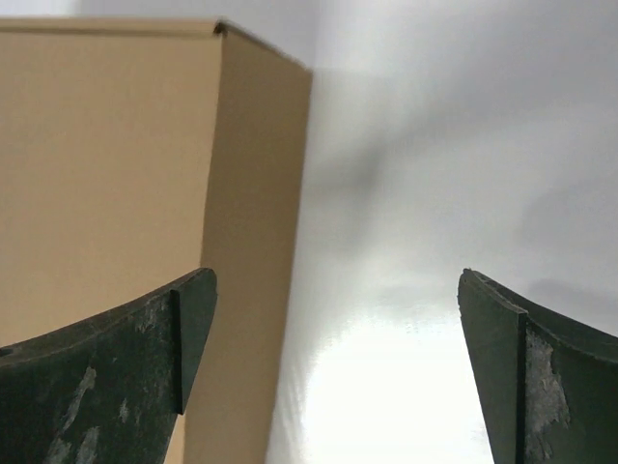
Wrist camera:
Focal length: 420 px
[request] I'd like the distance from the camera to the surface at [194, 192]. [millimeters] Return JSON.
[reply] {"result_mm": 163}
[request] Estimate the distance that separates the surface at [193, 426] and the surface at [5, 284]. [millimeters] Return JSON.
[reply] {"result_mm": 128}
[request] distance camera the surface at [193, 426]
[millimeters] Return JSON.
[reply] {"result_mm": 178}
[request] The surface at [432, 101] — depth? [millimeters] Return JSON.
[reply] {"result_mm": 178}
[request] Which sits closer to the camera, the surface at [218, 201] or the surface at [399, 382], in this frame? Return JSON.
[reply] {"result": "surface at [218, 201]"}
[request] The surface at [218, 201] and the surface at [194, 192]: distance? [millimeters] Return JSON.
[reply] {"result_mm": 9}
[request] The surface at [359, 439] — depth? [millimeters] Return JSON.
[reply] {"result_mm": 207}
